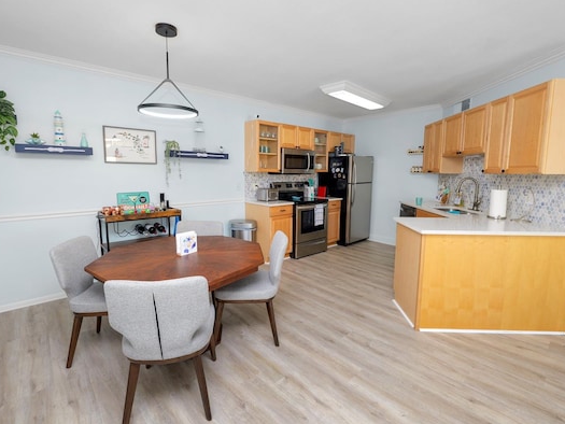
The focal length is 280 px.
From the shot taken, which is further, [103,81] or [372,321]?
[103,81]

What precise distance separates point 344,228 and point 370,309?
247cm

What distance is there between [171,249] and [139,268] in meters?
0.48

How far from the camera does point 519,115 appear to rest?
2.58m

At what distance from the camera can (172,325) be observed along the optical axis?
56.3 inches

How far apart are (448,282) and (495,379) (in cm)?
74

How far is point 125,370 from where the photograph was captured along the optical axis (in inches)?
79.5

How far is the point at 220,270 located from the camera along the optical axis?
1.87 metres

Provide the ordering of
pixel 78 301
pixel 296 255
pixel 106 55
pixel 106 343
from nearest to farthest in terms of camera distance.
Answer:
1. pixel 78 301
2. pixel 106 343
3. pixel 106 55
4. pixel 296 255

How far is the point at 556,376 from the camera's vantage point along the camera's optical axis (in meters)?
1.95

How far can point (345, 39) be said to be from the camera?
2.41 metres

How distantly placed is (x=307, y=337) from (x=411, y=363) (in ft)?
2.66

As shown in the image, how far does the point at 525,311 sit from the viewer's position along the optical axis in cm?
244

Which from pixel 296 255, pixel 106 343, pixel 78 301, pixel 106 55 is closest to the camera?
pixel 78 301

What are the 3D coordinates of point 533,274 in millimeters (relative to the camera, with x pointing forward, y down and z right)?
(2397, 533, 2126)

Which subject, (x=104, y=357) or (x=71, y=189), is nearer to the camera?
(x=104, y=357)

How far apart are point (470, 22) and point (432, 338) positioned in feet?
8.30

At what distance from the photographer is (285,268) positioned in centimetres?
410

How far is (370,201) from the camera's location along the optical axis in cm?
565

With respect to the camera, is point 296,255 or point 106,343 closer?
point 106,343

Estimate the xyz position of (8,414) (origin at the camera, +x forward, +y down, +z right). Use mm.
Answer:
(1638, 1161, -1571)

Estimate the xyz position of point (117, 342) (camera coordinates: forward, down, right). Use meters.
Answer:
(2.35, 1.08, -1.36)

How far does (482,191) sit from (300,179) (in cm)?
294
